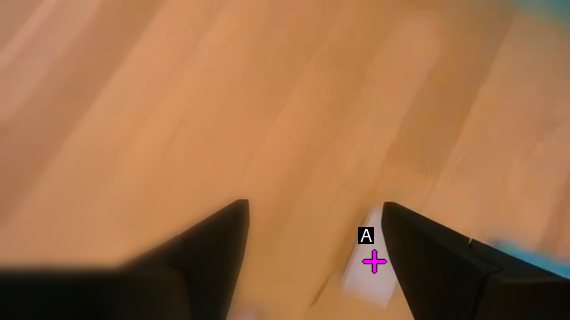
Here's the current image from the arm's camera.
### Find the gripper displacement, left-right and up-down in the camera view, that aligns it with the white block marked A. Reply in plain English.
2.1 inches to the right and 3.4 inches down should do it.

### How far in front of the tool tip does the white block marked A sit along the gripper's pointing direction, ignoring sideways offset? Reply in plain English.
The white block marked A: 3.0 inches.

